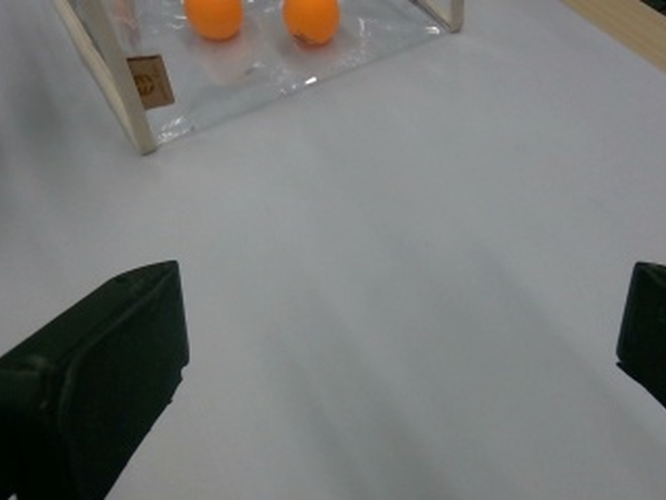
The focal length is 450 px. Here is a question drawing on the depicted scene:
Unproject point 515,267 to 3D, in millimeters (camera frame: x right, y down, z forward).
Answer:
(97, 9, 235)

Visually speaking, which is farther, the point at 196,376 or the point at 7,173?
the point at 7,173

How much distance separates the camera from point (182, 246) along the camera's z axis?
0.249 m

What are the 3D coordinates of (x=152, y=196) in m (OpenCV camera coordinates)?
(-0.103, -0.031, 0.268)

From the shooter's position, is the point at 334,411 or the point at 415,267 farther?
the point at 415,267

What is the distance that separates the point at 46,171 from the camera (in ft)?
0.918

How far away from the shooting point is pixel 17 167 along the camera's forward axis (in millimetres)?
282

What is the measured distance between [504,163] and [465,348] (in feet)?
0.405

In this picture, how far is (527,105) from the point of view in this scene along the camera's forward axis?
0.297 metres

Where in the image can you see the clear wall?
(261, 19)

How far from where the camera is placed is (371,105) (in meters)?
0.300

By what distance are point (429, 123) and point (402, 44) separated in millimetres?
83

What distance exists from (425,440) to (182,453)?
10.5 centimetres

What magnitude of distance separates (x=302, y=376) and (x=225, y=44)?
0.827 feet

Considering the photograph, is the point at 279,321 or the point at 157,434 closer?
the point at 157,434

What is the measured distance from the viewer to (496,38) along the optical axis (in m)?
0.334

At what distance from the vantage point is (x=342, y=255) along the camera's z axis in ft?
0.797

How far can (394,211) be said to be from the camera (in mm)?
256
